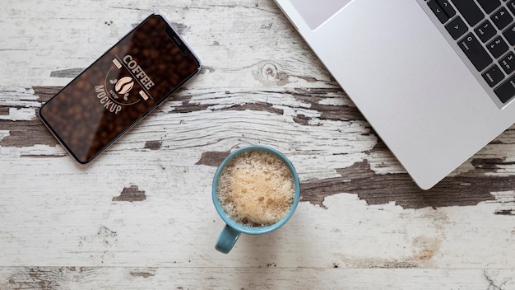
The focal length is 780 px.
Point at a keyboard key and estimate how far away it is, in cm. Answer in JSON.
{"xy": [475, 52], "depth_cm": 67.5}
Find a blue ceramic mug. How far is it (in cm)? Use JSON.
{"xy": [241, 227], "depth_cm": 67.4}
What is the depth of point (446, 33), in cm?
67.9
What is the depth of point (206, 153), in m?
0.74
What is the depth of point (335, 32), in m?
0.70
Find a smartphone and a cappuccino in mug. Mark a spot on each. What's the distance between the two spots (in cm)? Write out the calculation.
Smartphone: pixel (119, 88), depth ~ 73.9 cm
Cappuccino in mug: pixel (256, 189), depth ~ 68.2 cm
Difference in the image plane ~ 15.9 cm
Depth difference = 73.9 - 68.2 = 5.7 cm
Total distance = sqrt(difference in the image plane**2 + depth difference**2) = sqrt(15.9**2 + 5.7**2) = 16.9 cm
